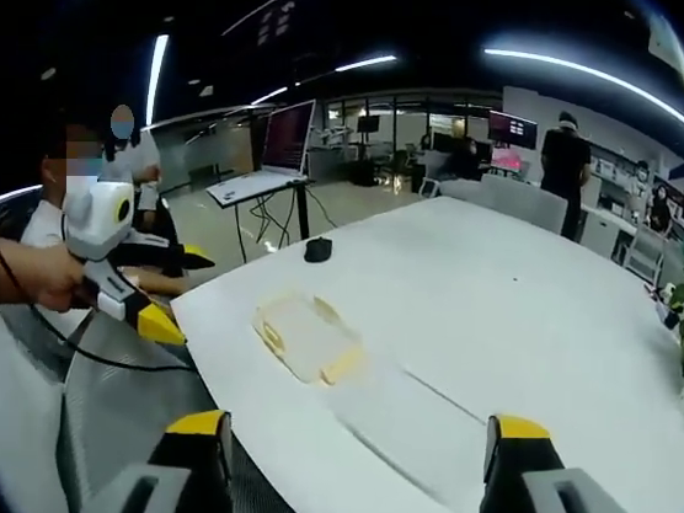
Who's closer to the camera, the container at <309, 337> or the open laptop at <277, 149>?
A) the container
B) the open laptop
A)
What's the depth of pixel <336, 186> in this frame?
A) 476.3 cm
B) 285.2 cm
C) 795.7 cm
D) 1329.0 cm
A)
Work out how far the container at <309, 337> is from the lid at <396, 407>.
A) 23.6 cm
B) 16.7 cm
B)
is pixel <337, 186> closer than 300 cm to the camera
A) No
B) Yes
A)
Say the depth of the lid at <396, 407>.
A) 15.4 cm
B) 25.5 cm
B)
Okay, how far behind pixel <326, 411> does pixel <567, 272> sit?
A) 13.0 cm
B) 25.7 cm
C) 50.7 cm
B)
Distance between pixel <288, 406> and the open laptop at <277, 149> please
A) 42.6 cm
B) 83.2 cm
B)
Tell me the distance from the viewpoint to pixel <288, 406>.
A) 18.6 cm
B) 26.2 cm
B)
